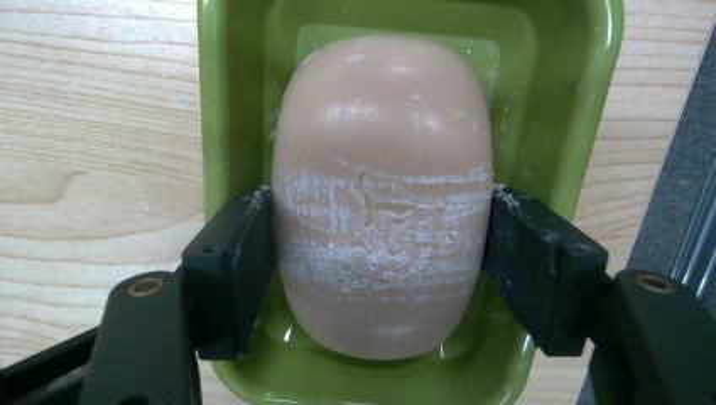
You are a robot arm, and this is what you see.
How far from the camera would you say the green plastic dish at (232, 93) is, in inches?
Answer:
That's 3.5 in.
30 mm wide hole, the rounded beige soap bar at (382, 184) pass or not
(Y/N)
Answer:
N.
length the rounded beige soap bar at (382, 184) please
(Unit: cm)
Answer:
It's about 7.3 cm long.
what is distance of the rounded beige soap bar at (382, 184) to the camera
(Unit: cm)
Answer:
Roughly 7.4 cm from the viewpoint.
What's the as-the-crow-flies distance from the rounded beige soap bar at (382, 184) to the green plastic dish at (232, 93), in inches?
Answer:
Roughly 1.8 in.
